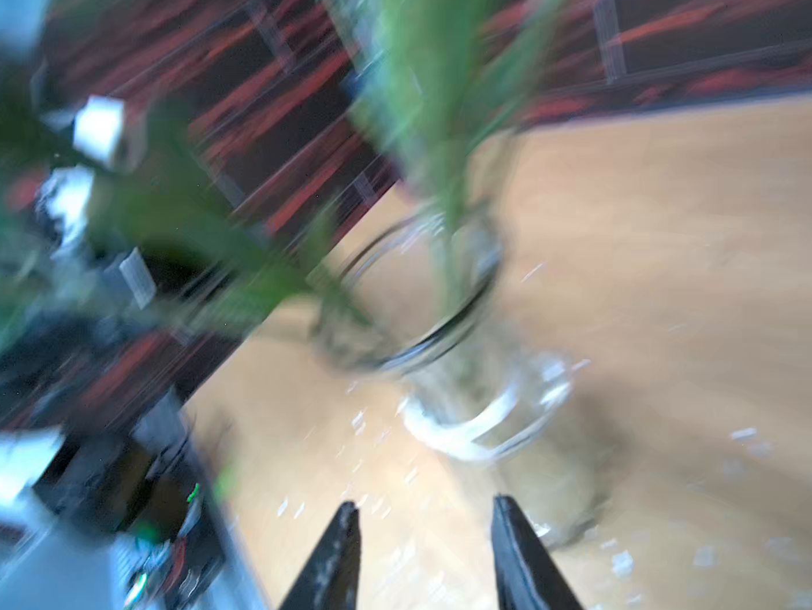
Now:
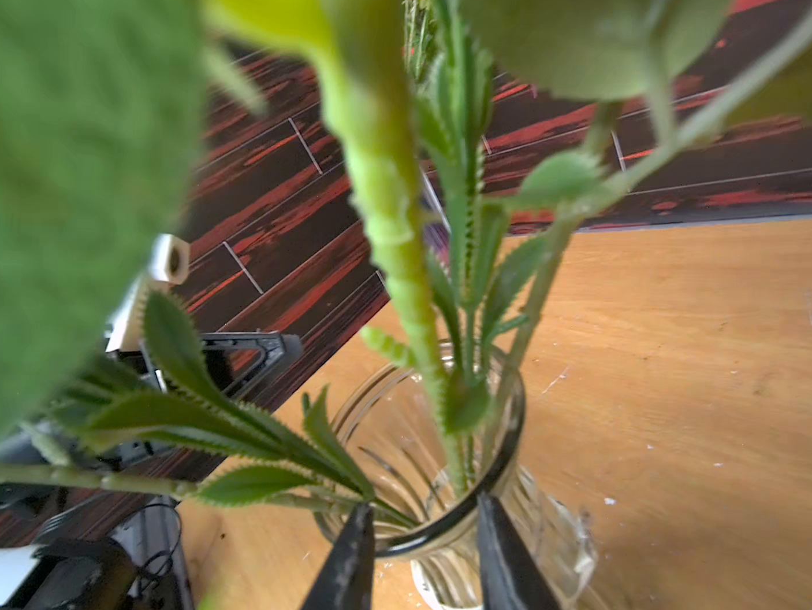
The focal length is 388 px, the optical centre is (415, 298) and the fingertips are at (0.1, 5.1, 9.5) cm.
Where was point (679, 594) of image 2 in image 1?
[633, 427]
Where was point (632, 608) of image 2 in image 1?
[593, 441]
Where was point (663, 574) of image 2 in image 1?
[621, 414]
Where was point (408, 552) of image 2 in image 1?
[403, 363]
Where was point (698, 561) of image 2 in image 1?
[652, 402]
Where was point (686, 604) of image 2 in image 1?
[639, 434]
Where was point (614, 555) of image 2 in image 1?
[581, 403]
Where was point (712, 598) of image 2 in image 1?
[660, 428]
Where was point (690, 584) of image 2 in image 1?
[643, 419]
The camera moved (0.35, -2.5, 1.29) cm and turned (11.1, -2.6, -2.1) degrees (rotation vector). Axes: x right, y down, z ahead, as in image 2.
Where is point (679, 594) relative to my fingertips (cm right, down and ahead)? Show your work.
In image 1: (633, 427)
Lens distortion: small, but non-square pixels can throw off triangulation
Depth by eye ≈ 24.6 cm
Right of the camera ≈ 16.7 cm
Down from the camera ≈ 17.5 cm
Offset = (right, down, depth) - fingertips = (16.7, 17.5, 24.6) - (0.1, 5.1, 9.5) = (16.6, 12.4, 15.1) cm
Between the fingers? no
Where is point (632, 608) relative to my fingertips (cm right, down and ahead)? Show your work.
In image 1: (593, 441)
Lens distortion: small, but non-square pixels can throw off triangulation
Depth by eye ≈ 25.1 cm
Right of the camera ≈ 14.0 cm
Down from the camera ≈ 18.8 cm
Offset = (right, down, depth) - fingertips = (14.0, 18.8, 25.1) - (0.1, 5.1, 9.5) = (13.9, 13.7, 15.6) cm
Between the fingers? no
